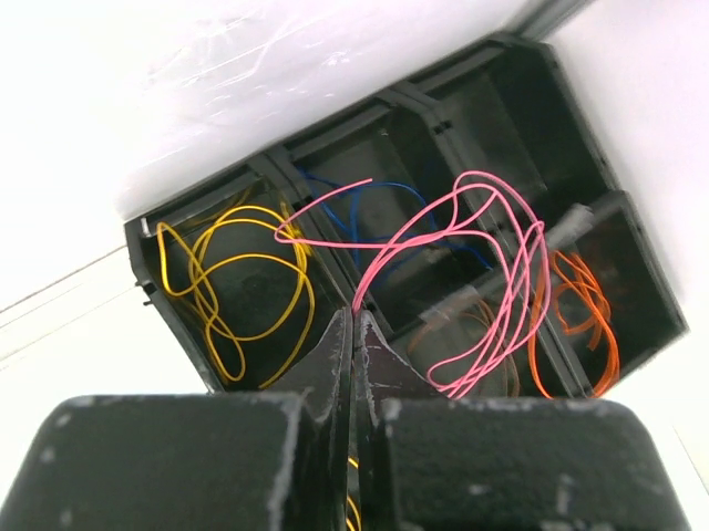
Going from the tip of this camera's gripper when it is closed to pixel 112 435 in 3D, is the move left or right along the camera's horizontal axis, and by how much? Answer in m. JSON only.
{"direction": "left", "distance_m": 0.017}

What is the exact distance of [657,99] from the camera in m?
0.328

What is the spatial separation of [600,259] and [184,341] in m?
0.372

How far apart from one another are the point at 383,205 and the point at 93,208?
0.753ft

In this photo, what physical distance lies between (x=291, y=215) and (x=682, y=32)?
0.296 meters

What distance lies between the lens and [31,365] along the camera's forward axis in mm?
336

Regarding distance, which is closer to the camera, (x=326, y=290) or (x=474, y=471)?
(x=474, y=471)

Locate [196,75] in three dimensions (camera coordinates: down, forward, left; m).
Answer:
(-0.081, 0.181, 0.068)

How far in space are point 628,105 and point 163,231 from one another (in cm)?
38.3

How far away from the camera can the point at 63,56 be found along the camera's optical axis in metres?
0.128

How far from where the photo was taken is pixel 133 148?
21.6 cm

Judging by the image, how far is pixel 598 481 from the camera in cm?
3.1

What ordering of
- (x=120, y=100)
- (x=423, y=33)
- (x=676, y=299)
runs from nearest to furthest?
(x=120, y=100) < (x=423, y=33) < (x=676, y=299)

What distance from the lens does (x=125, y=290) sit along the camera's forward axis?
35.0 centimetres

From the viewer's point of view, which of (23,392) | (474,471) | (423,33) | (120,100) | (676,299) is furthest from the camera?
(676,299)

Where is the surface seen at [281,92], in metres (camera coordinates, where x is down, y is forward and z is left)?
(-0.103, 0.252, 0.045)

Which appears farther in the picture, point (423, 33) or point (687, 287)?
point (687, 287)

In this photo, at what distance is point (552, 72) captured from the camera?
35.1cm

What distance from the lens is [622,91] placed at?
0.350 metres

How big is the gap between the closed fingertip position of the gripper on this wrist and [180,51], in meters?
0.117

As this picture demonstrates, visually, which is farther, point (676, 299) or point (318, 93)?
point (676, 299)

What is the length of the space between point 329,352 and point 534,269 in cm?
27.7

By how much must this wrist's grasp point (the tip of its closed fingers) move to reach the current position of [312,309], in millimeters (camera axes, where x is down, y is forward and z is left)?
(17, 227, 38)

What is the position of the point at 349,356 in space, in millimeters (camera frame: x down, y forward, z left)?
(21, 102, 2)

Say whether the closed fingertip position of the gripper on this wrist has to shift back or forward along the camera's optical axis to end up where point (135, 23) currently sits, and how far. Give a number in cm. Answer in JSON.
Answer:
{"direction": "back", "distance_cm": 1.8}

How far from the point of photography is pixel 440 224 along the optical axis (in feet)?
1.289

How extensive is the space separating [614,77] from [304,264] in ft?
0.979
